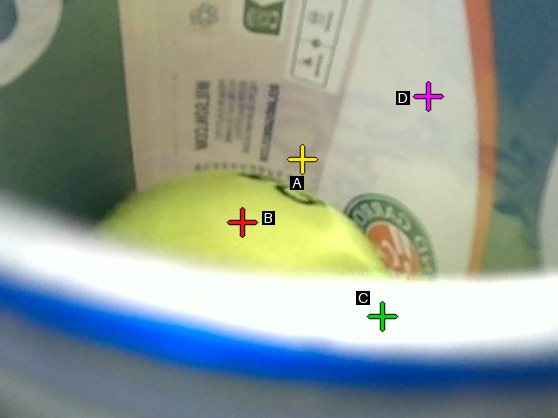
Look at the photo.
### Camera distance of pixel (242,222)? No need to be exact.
166 mm

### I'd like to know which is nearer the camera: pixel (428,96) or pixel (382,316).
pixel (382,316)

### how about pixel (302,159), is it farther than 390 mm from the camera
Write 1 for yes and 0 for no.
0

